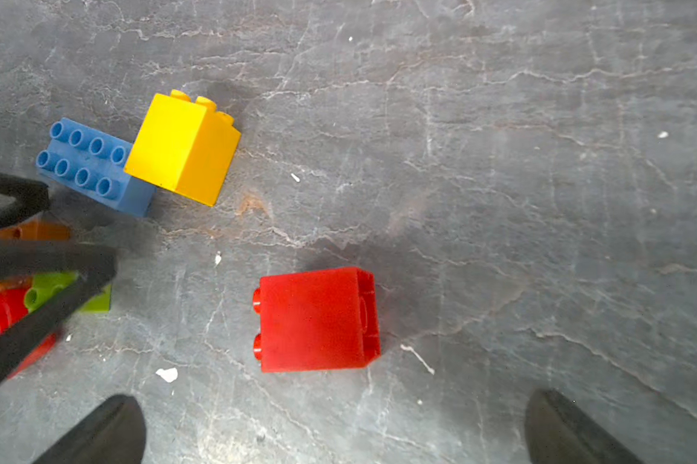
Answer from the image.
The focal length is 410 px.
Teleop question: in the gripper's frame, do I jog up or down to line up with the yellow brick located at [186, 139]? Move up.
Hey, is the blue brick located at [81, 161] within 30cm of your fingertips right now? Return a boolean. true
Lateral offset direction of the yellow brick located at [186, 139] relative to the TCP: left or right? Left, as far as I can tell.
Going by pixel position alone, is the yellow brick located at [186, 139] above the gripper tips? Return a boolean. True.
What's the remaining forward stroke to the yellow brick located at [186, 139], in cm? Around 10.7cm to go.
